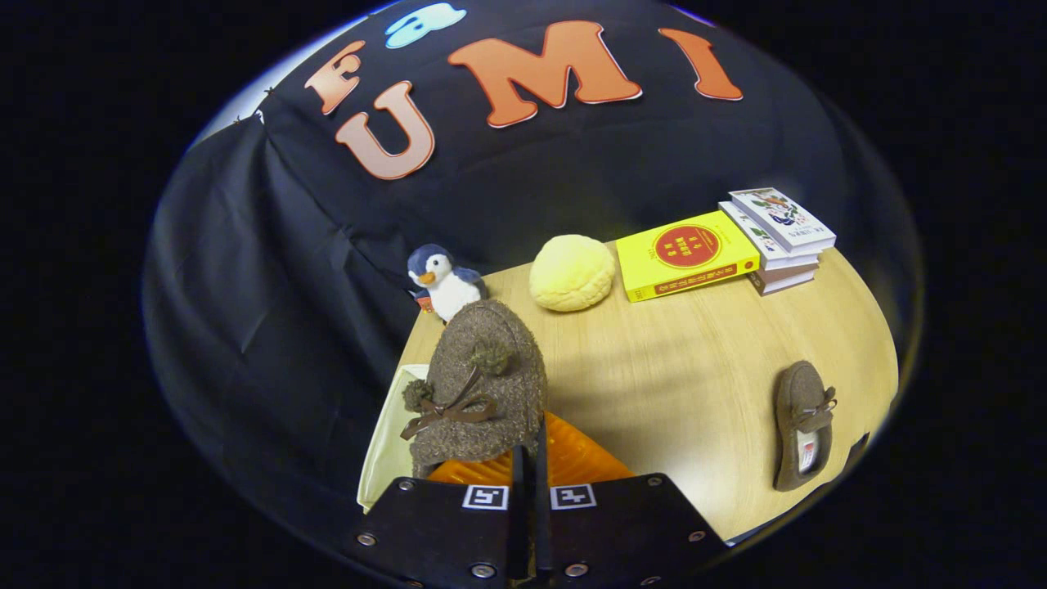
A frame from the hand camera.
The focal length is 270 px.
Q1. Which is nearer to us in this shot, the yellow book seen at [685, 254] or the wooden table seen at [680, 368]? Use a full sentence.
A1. Between the wooden table seen at [680, 368] and the yellow book seen at [685, 254], the nearer to the camera turns out to be the wooden table.

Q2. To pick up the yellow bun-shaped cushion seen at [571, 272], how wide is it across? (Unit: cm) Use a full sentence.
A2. The estimated width of the yellow bun-shaped cushion seen at [571, 272] is 15.7 centimeters.

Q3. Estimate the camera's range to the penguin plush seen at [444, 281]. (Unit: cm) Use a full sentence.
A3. The camera is separated from the penguin plush seen at [444, 281] by 57.1 centimeters.

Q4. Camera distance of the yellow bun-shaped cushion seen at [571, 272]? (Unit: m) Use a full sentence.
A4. The camera sees the yellow bun-shaped cushion seen at [571, 272] at a depth of 0.467 meters.

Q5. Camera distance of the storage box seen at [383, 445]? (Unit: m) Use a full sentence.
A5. From where the picture was taken, the storage box seen at [383, 445] is about 0.276 meters away.

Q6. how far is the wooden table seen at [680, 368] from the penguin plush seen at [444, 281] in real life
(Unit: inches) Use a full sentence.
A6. The distance of the penguin plush seen at [444, 281] from the wooden table seen at [680, 368] is about 19.8 inches.

